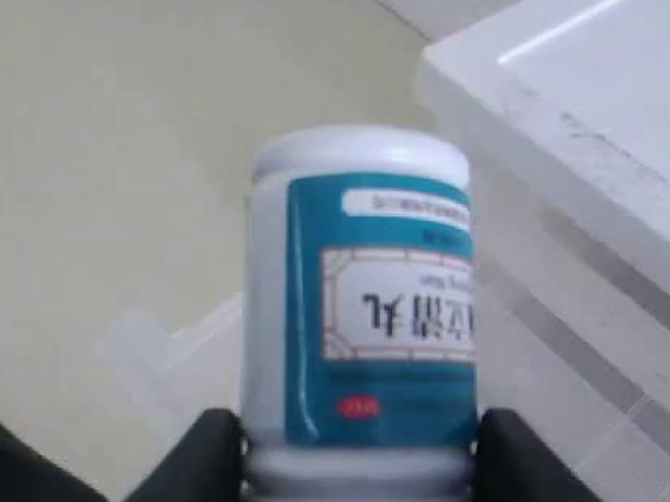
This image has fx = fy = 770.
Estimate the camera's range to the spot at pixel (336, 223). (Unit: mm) 102 millimeters
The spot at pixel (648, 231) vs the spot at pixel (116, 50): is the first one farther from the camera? no
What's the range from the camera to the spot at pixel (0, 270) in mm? 487 millimeters
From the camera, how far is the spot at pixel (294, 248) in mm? 103 millimeters
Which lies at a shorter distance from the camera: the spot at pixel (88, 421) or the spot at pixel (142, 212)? the spot at pixel (88, 421)
